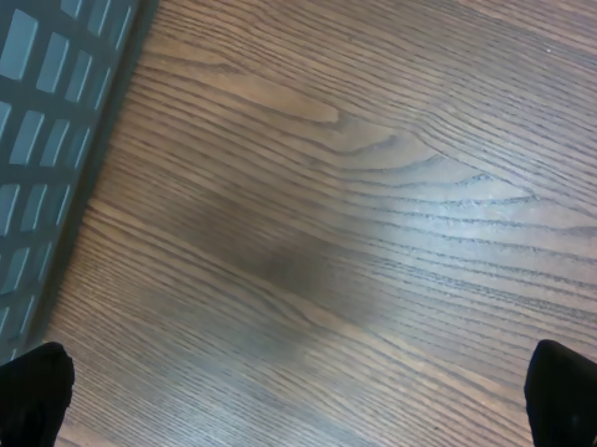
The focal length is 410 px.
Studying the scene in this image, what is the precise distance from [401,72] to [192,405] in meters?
0.266

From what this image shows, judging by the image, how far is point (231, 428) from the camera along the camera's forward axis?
0.920ft

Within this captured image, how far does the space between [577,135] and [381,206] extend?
126mm

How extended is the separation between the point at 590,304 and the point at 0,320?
0.347m

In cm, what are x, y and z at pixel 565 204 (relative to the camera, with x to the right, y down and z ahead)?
(16.5, -1.2, 25.5)

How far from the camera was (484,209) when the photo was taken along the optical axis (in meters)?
0.259

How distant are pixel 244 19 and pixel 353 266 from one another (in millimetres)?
179

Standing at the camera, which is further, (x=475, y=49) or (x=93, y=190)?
(x=93, y=190)

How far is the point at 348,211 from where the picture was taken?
0.874 feet

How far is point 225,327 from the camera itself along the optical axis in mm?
277

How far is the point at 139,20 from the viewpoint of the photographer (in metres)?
0.260

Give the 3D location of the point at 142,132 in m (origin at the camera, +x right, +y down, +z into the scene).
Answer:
(-0.108, -0.063, 0.275)

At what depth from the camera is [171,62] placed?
271mm

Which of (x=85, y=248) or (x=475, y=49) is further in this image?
(x=85, y=248)

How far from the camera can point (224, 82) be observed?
0.269 m

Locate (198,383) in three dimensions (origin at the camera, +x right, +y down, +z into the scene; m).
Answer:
(-0.071, 0.113, 0.281)

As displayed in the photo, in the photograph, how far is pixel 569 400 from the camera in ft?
0.274

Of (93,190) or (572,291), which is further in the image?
(93,190)

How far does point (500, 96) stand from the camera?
255mm

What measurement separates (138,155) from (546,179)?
267mm

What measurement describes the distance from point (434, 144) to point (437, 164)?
0.013 meters
